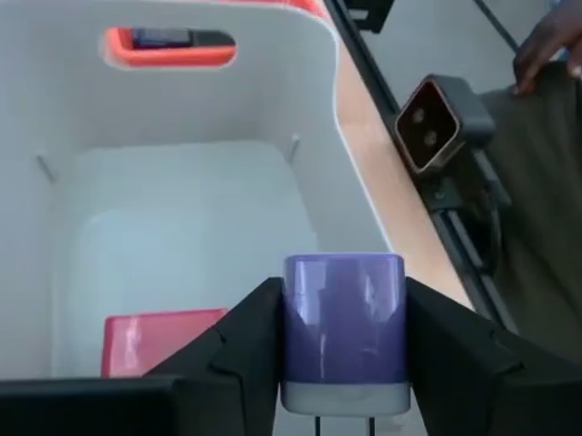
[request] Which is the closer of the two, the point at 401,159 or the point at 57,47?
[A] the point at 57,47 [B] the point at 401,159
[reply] [A] the point at 57,47
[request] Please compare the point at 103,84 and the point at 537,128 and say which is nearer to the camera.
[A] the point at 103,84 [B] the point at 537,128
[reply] [A] the point at 103,84
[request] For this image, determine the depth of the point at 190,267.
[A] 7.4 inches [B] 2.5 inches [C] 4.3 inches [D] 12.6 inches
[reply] [A] 7.4 inches
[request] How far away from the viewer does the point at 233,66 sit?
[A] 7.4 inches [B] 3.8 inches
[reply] [A] 7.4 inches
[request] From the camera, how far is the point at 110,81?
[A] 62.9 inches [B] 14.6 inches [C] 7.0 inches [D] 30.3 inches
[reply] [C] 7.0 inches
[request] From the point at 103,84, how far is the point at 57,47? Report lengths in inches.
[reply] 0.9 inches
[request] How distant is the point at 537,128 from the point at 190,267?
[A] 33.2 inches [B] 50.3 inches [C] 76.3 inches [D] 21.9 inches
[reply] [D] 21.9 inches
